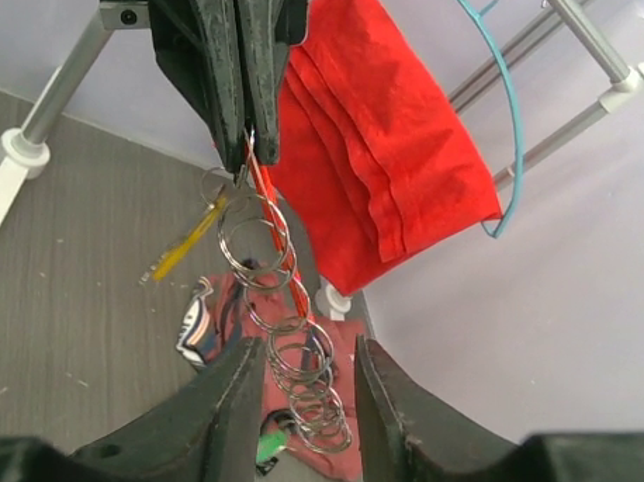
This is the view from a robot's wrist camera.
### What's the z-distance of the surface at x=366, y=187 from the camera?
672 mm

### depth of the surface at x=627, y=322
685 mm

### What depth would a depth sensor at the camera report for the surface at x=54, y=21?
736 mm

